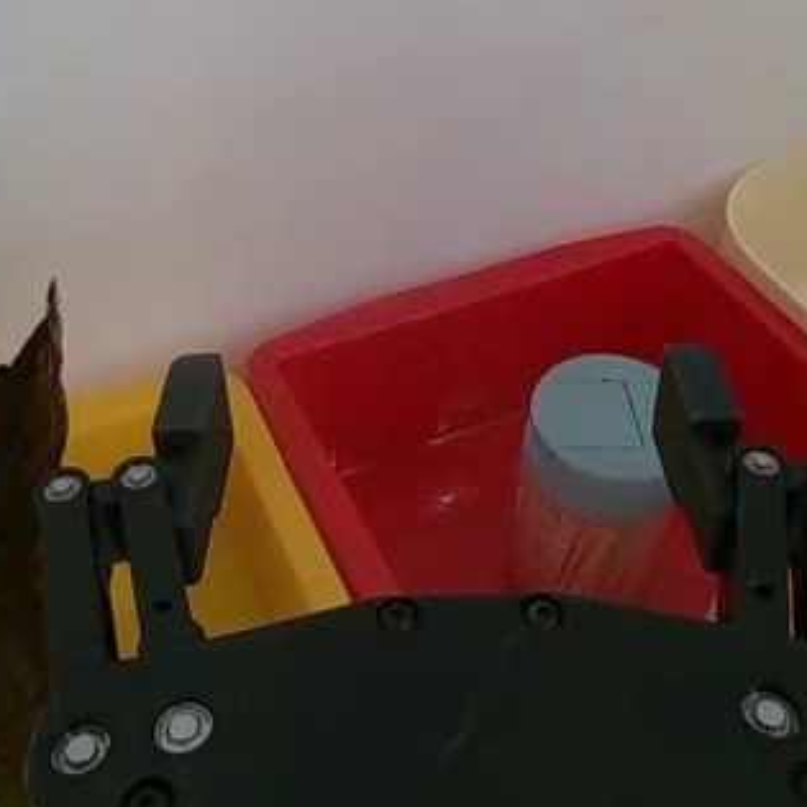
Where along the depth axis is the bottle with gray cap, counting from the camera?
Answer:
290 mm
